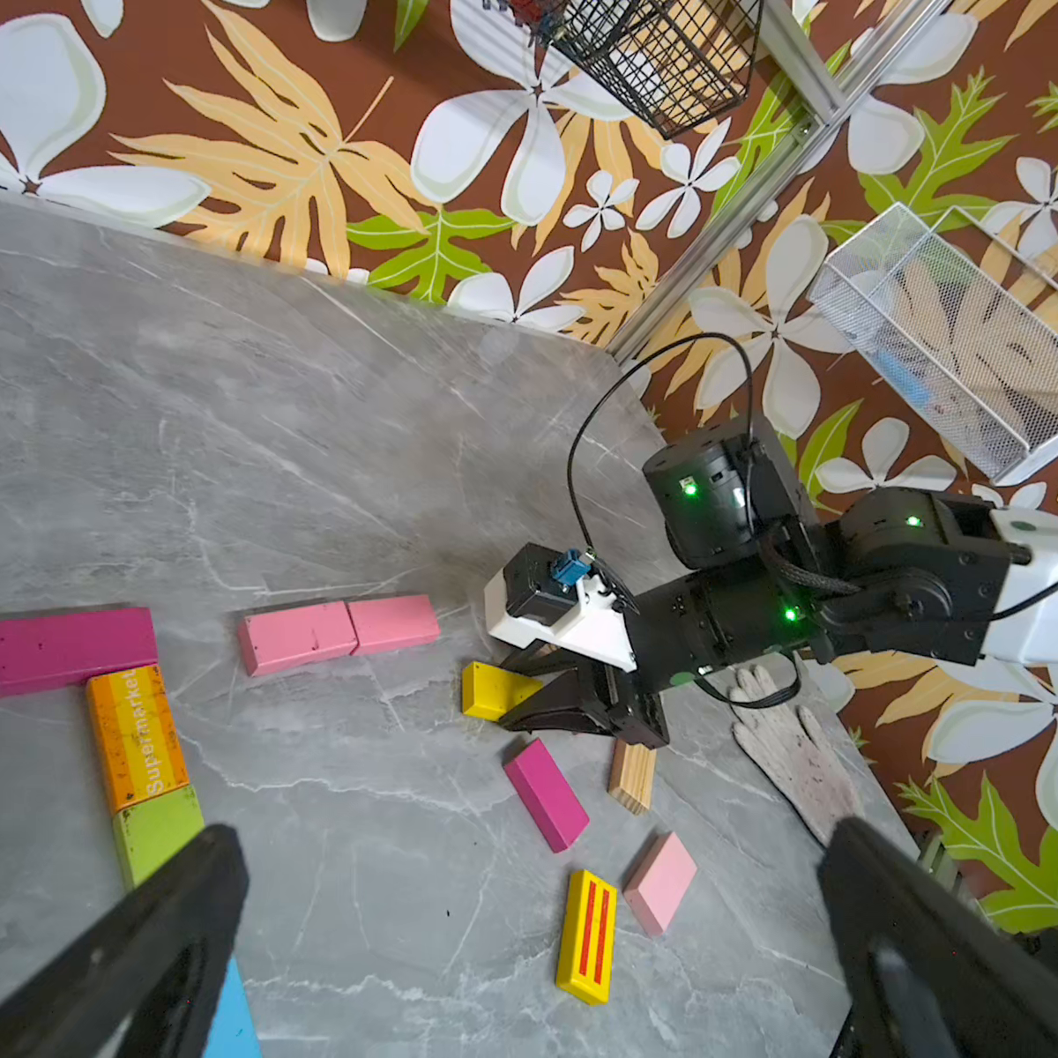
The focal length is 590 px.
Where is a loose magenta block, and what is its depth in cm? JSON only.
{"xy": [546, 792], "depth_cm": 38.3}
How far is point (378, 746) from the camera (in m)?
0.35
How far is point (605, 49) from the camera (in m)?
0.40
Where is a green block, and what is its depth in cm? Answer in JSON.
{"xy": [156, 834], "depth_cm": 25.1}
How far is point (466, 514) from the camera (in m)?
0.51
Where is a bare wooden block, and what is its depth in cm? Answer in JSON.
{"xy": [632, 777], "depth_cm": 43.9}
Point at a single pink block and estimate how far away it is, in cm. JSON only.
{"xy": [660, 882], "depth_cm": 40.2}
